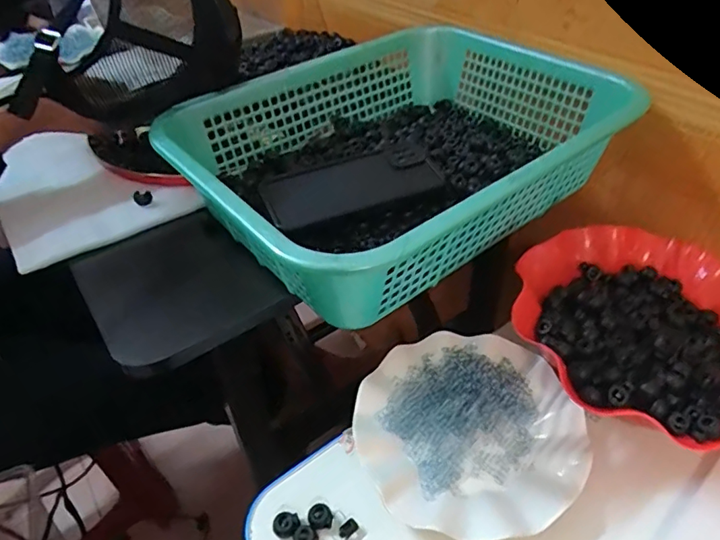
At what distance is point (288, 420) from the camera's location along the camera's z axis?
3.177 ft

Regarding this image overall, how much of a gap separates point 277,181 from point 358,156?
0.09m

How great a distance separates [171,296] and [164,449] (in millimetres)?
876

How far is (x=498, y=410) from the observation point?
1.458 feet

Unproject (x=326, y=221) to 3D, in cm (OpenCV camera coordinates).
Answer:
(-2.9, -4.2, 46.0)

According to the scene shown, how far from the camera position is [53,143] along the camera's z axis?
57.4 cm

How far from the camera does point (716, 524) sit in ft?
1.23

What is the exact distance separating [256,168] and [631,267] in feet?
1.31

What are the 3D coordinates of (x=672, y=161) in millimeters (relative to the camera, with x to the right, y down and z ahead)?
(302, -105, 507)

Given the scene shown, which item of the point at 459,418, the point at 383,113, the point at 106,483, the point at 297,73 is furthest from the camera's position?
the point at 106,483

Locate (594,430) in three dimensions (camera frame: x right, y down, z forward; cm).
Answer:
(19.8, 13.5, 44.1)

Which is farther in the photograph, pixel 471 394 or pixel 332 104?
pixel 332 104

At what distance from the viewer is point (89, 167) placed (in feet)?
2.01

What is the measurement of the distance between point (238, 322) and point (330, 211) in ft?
0.41

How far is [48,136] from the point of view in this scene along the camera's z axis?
1.839 ft

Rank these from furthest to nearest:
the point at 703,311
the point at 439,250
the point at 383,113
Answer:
the point at 383,113, the point at 703,311, the point at 439,250

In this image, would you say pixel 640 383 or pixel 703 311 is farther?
pixel 703 311

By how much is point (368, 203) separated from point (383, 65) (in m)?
0.22

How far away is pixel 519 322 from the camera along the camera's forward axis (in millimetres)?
444

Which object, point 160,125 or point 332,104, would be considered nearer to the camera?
point 160,125

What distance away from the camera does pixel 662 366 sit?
0.41 metres

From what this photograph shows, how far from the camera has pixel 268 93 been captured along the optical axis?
0.53 m

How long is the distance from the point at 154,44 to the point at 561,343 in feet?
1.50
